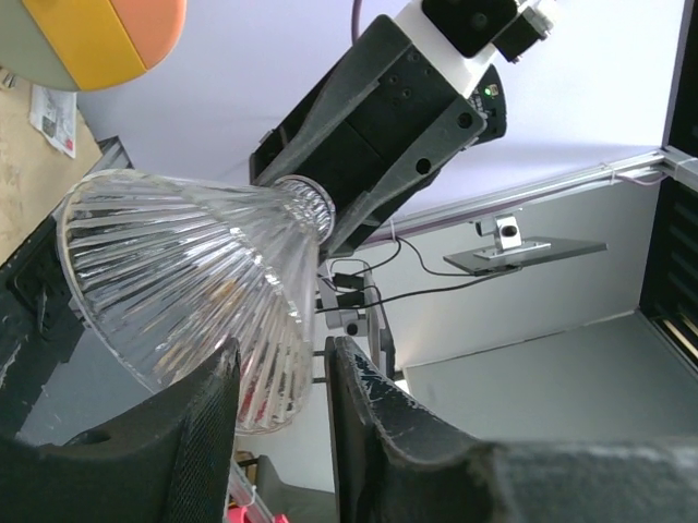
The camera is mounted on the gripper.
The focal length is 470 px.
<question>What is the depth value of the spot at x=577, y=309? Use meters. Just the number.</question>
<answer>3.36</answer>
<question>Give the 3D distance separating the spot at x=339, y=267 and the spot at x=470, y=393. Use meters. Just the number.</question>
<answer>2.45</answer>
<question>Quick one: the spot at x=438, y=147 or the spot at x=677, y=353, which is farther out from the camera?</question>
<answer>spot at x=677, y=353</answer>
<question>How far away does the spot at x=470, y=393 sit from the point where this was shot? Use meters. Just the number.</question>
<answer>3.23</answer>
